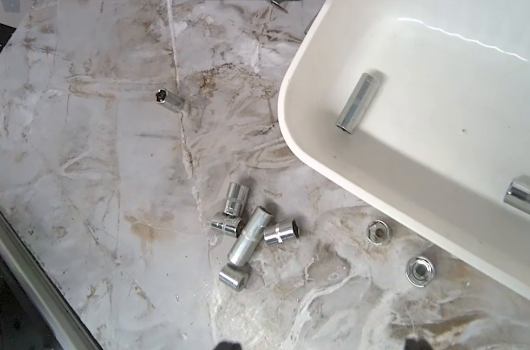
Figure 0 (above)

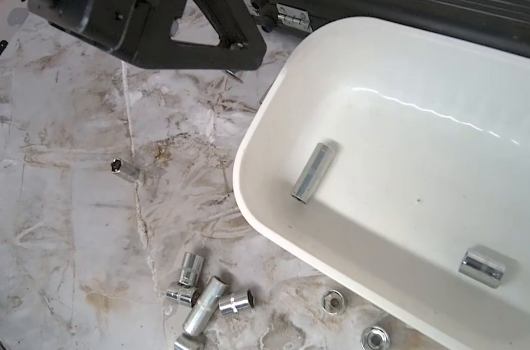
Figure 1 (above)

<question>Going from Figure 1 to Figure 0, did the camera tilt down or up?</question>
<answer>Down</answer>
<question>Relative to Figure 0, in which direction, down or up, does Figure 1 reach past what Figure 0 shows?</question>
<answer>Up</answer>
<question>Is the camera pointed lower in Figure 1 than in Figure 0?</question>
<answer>No</answer>
